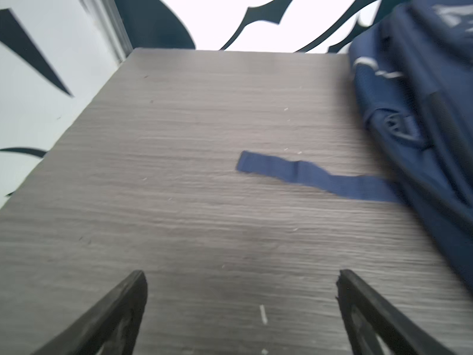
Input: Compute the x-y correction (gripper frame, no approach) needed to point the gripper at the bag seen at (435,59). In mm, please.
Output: It's 202 mm to the right and 92 mm up in the gripper's frame.
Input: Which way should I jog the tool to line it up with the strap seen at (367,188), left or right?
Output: Right, that's it.
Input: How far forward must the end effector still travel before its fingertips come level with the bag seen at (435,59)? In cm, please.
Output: 16.5 cm along the approach axis.
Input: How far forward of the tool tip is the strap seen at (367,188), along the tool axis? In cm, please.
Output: Around 9.6 cm forward.
